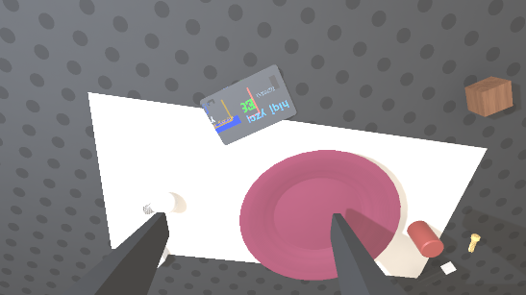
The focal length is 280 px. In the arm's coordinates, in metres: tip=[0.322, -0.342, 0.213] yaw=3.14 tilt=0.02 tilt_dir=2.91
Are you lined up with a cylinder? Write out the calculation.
Cylinder: at (425, 239)
Going straight down, the gripper lands at: (260, 123)
Offset right in the image ≈ 0.193 m
Offset up in the image ≈ -0.131 m
Image right, in the arm's axes = (cos(yaw), sin(yaw)) = (cos(3.14), sin(3.14)) = (-1.000, 0.002)
Image up, in the arm's axes = (-sin(yaw), cos(yaw)) = (-0.002, -1.000)
Move = offset right * image right + offset up * image up = 0.193 * (-1.000, 0.002) + (-0.131) * (-0.002, -1.000) = (-0.193, 0.131) m
Goal = tip + move = (0.322, -0.342) + (-0.193, 0.131) = (0.129, -0.211) m
Distance to move = sqrt((-0.193)^2 + 0.131^2) = 0.233 m
Lined up (within 0.02 m)? 0.233 >= 0.02, so no
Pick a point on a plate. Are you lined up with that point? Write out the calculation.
Plate: at (307, 207)
Going straight down, the gripper lands at: (260, 123)
Offset right in the image ≈ 0.056 m
Offset up in the image ≈ -0.105 m
Image right, in the arm's axes = (cos(yaw), sin(yaw)) = (cos(3.14), sin(3.14)) = (-1.000, 0.002)
Image up, in the arm's axes = (-sin(yaw), cos(yaw)) = (-0.002, -1.000)
Move = offset right * image right + offset up * image up = 0.056 * (-1.000, 0.002) + (-0.105) * (-0.002, -1.000) = (-0.056, 0.105) m
Goal = tip + move = (0.322, -0.342) + (-0.056, 0.105) = (0.266, -0.237) m
Distance to move = sqrt((-0.056)^2 + 0.105^2) = 0.119 m
Lined up (within 0.02 m)? 0.119 >= 0.02, so no
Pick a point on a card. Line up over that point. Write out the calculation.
Card: at (249, 105)
Going straight down, the gripper lands at: (260, 123)
Offset right in the image ≈ -0.010 m
Offset up in the image ≈ 0.019 m
Image right, in the arm's axes = (cos(yaw), sin(yaw)) = (cos(3.14), sin(3.14)) = (-1.000, 0.002)
Image up, in the arm's axes = (-sin(yaw), cos(yaw)) = (-0.002, -1.000)
Move = offset right * image right + offset up * image up = -0.010 * (-1.000, 0.002) + 0.019 * (-0.002, -1.000) = (0.010, -0.019) m
Goal = tip + move = (0.322, -0.342) + (0.010, -0.019) = (0.332, -0.361) m
Distance to move = sqrt(0.010^2 + (-0.019)^2) = 0.021 m
Lined up before the move (within 0.02 m)? 0.021 >= 0.02, so no
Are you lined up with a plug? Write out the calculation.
Plug: at (436, 274)
Going straight down, the gripper lands at: (260, 123)
Offset right in the image ≈ 0.240 m
Offset up in the image ≈ -0.213 m
Image right, in the arm's axes = (cos(yaw), sin(yaw)) = (cos(3.14), sin(3.14)) = (-1.000, 0.002)
Image up, in the arm's axes = (-sin(yaw), cos(yaw)) = (-0.002, -1.000)
Move = offset right * image right + offset up * image up = 0.240 * (-1.000, 0.002) + (-0.213) * (-0.002, -1.000) = (-0.240, 0.213) m
Goal = tip + move = (0.322, -0.342) + (-0.240, 0.213) = (0.082, -0.129) m
Distance to move = sqrt((-0.240)^2 + 0.213^2) = 0.321 m
Lined up (within 0.02 m)? 0.321 >= 0.02, so no
